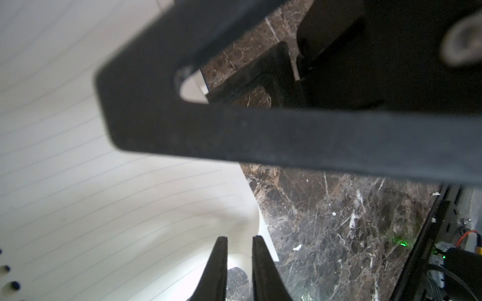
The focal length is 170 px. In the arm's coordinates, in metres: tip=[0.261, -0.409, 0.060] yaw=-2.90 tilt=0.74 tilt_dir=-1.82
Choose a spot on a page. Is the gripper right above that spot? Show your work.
Page: at (114, 221)
Going straight down, the gripper lands at: (217, 226)
Error right in the image: about -0.070 m
Error up in the image: about 0.009 m
Image right, in the arm's axes = (cos(yaw), sin(yaw)) = (cos(-2.90), sin(-2.90)) = (-0.971, -0.239)
Image up, in the arm's axes = (-sin(yaw), cos(yaw)) = (0.239, -0.971)
Move = error right * image right + error up * image up = -0.070 * (-0.971, -0.239) + 0.009 * (0.239, -0.971) = (0.070, 0.008) m
Goal = tip + move = (0.261, -0.409) + (0.070, 0.008) = (0.331, -0.401) m
Distance to move = sqrt(0.070^2 + 0.008^2) = 0.070 m
Lined up (within 0.02 m)? 0.070 >= 0.02, so no
